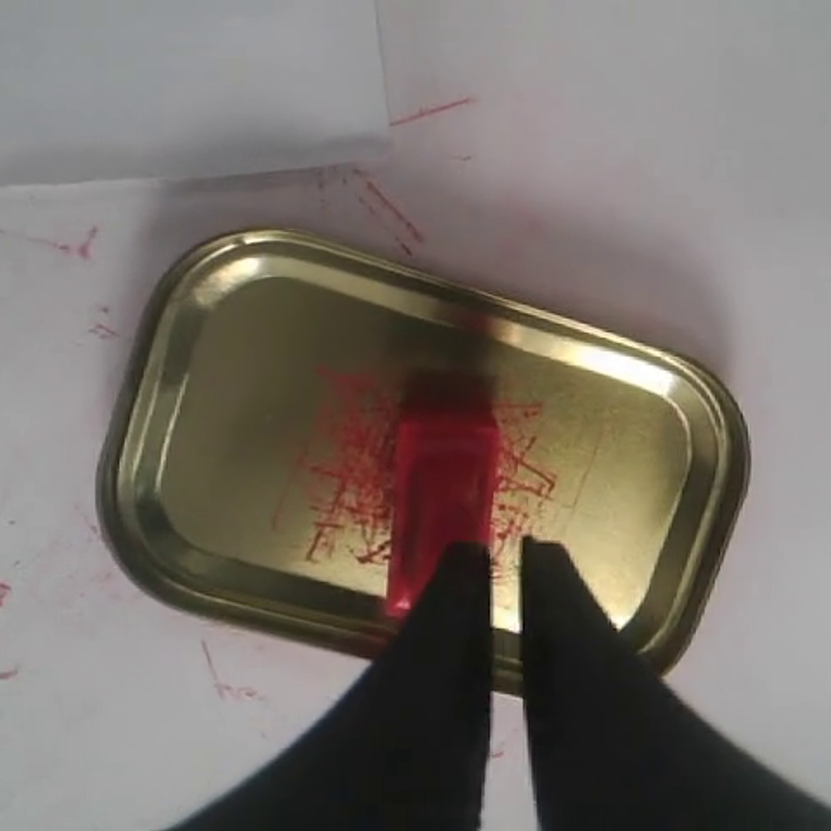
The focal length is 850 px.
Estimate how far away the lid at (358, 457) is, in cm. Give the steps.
True size ≈ 13.6 cm
Endpoints: (123, 383), (716, 572)
Size in the image = √((716 − 123)² + (572 − 383)²) = 622 px
Depth = focal length × true size / size in the image = 850 × 13.6 / 622 = 18.6 cm
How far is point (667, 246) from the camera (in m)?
0.19
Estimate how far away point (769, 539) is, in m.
0.20
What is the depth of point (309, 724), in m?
0.07
